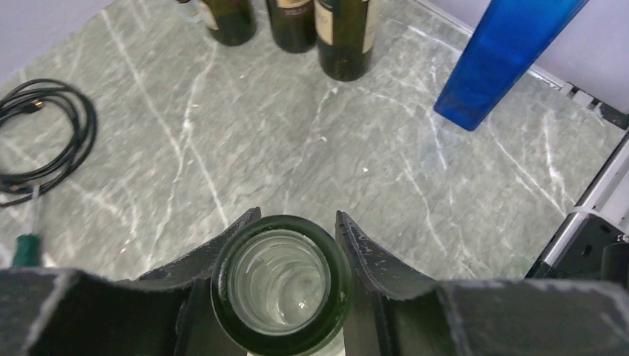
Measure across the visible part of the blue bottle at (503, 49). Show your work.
Real size ~ 6.0 cm
Edge pixels: (477, 26), (526, 69)
Apparent size = sqrt((526 - 477)**2 + (69 - 26)**2) = 65 px
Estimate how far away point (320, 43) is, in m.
0.399
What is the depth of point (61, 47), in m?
0.490
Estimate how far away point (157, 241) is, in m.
0.383
